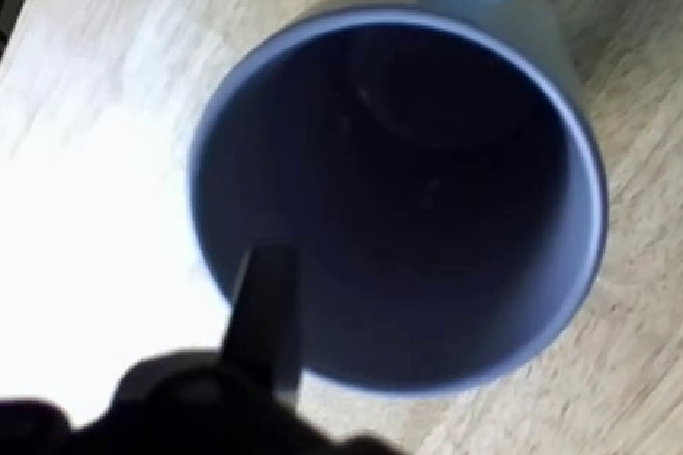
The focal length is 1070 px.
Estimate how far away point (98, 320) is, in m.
0.385
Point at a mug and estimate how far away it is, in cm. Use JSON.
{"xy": [401, 214], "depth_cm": 29.7}
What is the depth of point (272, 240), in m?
0.246
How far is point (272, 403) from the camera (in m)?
0.115
